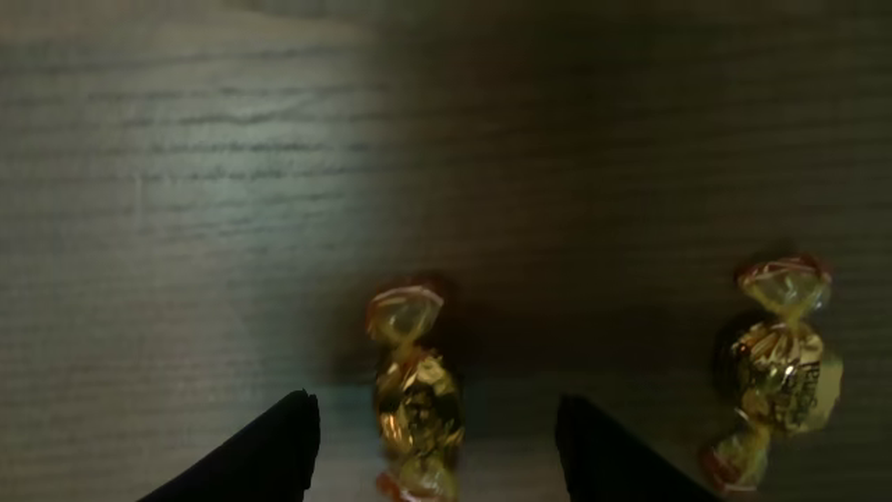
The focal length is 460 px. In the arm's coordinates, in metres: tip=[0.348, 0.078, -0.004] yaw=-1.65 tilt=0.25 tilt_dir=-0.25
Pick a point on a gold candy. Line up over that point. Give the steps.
Gold candy: at (416, 398)
Spot straight below the gripper: (445, 395)
Offset right in the picture ≈ -0.006 m
Offset up in the picture ≈ 0.002 m
Picture right, in the arm's axes = (cos(yaw), sin(yaw)) = (cos(-1.65), sin(-1.65)) = (-0.079, -0.997)
Picture up, in the arm's axes = (-sin(yaw), cos(yaw)) = (0.997, -0.079)
Move = offset right × picture right + offset up × picture up = -0.006 × (-0.079, -0.997) + 0.002 × (0.997, -0.079) = (0.002, 0.006) m
New position = tip + move = (0.348, 0.078) + (0.002, 0.006) = (0.350, 0.084) m
Distance to move = √(0.002² + 0.006²) = 0.006 m
Already lined up (within 0.02 m)? 0.006 < 0.02, so yes
